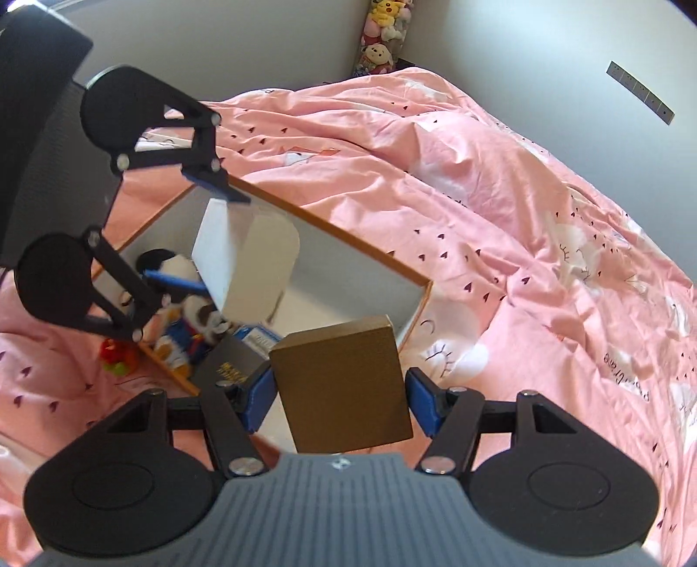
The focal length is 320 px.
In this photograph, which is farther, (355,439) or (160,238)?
(160,238)

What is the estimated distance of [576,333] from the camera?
41.2 centimetres

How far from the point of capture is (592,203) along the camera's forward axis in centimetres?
73.6

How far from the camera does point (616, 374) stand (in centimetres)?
41.4

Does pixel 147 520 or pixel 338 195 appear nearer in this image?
pixel 147 520

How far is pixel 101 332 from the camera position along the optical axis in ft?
0.425

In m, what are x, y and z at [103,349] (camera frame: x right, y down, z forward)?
(-0.263, 0.060, 0.280)

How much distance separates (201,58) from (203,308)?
137.2 cm

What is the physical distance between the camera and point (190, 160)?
147mm

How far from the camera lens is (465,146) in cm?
55.2

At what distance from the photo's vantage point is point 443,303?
0.404 metres

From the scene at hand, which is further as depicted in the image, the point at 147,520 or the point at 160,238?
the point at 160,238

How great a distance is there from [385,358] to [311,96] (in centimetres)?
74.1

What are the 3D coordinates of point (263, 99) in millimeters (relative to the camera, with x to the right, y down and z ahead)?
(-178, -426, 606)

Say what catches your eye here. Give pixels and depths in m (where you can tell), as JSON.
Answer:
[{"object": "small blue-and-white packet", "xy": [258, 338], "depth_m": 0.361}, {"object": "plush toy", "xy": [183, 305], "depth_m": 0.315}, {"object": "brown box", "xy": [343, 383], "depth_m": 0.123}, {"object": "bed", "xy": [500, 196], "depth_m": 0.527}, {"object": "orange-edged storage box", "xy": [418, 301]}]

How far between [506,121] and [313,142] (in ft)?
4.991

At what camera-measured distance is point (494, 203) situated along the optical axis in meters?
0.534

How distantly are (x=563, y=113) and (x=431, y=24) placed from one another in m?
0.916
